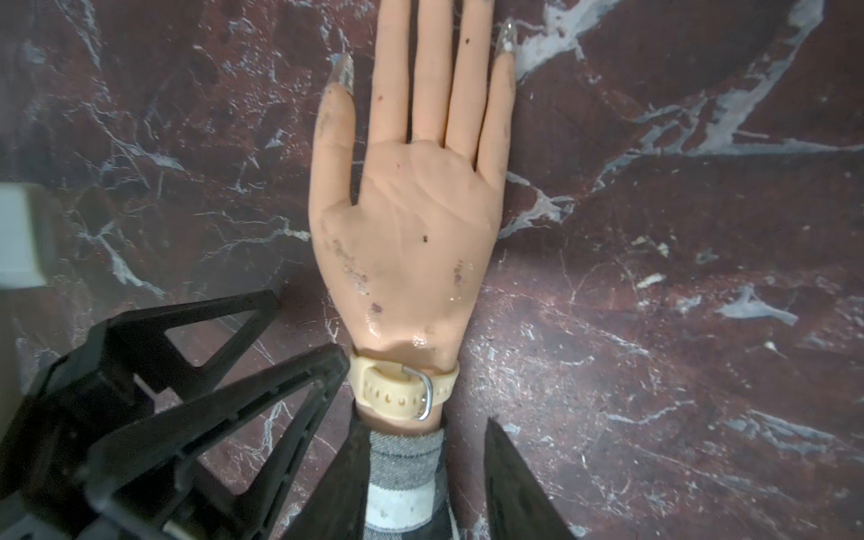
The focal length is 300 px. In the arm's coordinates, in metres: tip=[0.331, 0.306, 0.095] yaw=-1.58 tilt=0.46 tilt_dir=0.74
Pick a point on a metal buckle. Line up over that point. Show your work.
Metal buckle: at (421, 375)
Spot straight below the gripper: (472, 343)
Offset right in the picture ≈ -0.016 m
Offset up in the picture ≈ -0.001 m
Picture right, in the arm's axes = (cos(yaw), sin(yaw)) = (cos(-1.58), sin(-1.58)) = (-0.009, -1.000)
Picture up, in the arm's axes = (-sin(yaw), cos(yaw)) = (1.000, -0.009)
Move = offset right × picture right + offset up × picture up = -0.016 × (-0.009, -1.000) + (-0.001) × (1.000, -0.009) = (-0.001, 0.016) m
Goal = tip + move = (0.331, 0.306) + (-0.001, 0.016) = (0.330, 0.322) m
Length of the move = √((-0.001)² + 0.016²) = 0.016 m
Lined up to begin with (within 0.02 m)? 0.016 < 0.02, so yes
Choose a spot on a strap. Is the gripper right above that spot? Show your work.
Strap: at (388, 387)
Spot straight below the gripper: (472, 343)
Offset right in the picture ≈ -0.029 m
Offset up in the picture ≈ -0.004 m
Picture right, in the arm's axes = (cos(yaw), sin(yaw)) = (cos(-1.58), sin(-1.58)) = (-0.009, -1.000)
Picture up, in the arm's axes = (-sin(yaw), cos(yaw)) = (1.000, -0.009)
Move = offset right × picture right + offset up × picture up = -0.029 × (-0.009, -1.000) + (-0.004) × (1.000, -0.009) = (-0.004, 0.029) m
Goal = tip + move = (0.331, 0.306) + (-0.004, 0.029) = (0.327, 0.335) m
Length of the move = √((-0.004)² + 0.029²) = 0.029 m
Lined up (within 0.02 m)? 0.029 ≥ 0.02, so no
